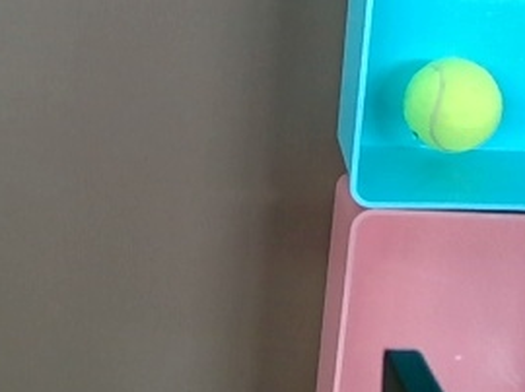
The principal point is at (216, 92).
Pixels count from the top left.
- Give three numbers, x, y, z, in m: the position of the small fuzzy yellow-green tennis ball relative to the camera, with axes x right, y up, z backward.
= (0.156, -0.008, -0.500)
